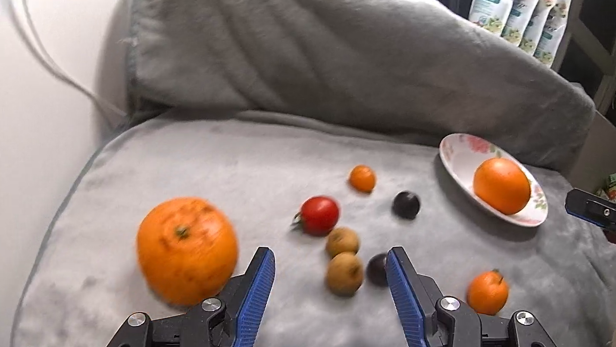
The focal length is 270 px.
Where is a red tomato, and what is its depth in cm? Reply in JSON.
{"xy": [317, 216], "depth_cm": 21.0}
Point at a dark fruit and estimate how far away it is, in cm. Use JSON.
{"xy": [406, 204], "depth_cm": 24.6}
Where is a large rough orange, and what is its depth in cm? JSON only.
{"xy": [186, 239], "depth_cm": 13.6}
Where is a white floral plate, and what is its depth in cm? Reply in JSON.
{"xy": [464, 152], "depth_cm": 35.3}
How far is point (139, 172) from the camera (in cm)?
22.3
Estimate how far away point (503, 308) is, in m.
0.183
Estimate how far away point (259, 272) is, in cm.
9.9
